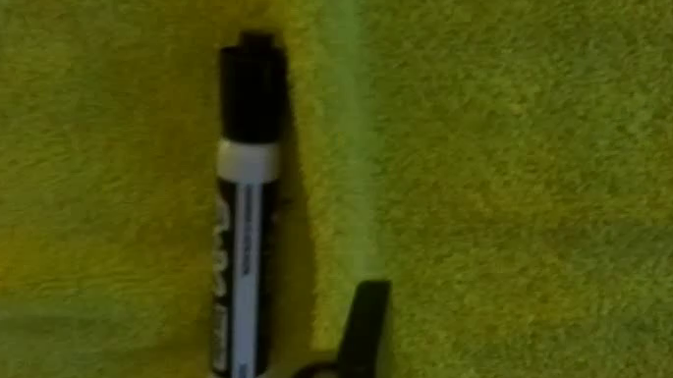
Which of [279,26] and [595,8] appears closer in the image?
[595,8]

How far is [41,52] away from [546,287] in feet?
0.547

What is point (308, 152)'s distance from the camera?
208mm

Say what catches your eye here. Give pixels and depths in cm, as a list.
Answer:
- marker (249, 233): 22.4 cm

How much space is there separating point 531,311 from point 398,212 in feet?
0.156

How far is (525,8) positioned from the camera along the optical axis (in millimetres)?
177

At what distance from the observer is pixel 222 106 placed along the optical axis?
0.213 meters

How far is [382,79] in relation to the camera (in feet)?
0.645

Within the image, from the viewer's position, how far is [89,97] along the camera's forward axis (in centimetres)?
23.5

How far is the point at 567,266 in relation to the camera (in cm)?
19.3

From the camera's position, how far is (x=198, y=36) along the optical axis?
0.704 ft

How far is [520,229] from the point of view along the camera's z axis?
195 millimetres

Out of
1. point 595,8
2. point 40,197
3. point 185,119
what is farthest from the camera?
point 40,197

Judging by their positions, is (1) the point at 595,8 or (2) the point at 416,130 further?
(2) the point at 416,130

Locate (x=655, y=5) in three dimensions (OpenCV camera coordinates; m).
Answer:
(0.077, -0.045, 0.165)

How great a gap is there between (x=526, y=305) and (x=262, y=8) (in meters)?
0.111

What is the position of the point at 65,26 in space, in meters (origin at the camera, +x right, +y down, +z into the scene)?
(-0.079, -0.048, 0.230)

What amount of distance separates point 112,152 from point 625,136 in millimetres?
156
